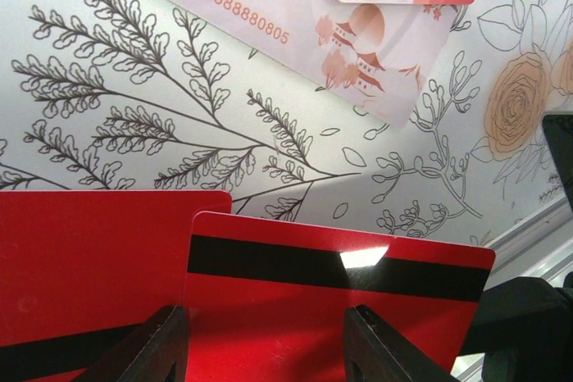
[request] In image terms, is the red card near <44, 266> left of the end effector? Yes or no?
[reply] Yes.
